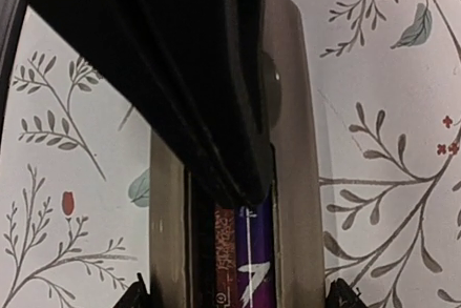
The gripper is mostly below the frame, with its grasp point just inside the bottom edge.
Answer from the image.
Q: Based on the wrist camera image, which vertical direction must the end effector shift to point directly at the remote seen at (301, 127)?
up
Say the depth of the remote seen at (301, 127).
3.9 inches
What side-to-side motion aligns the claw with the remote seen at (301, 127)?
right by 0.7 inches
